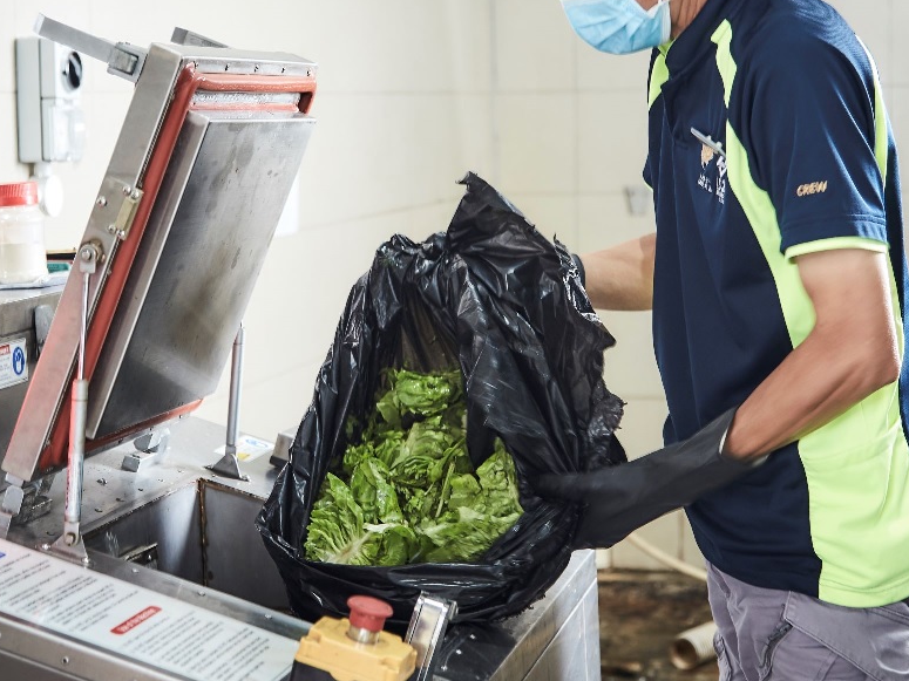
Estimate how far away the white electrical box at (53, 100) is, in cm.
214.5
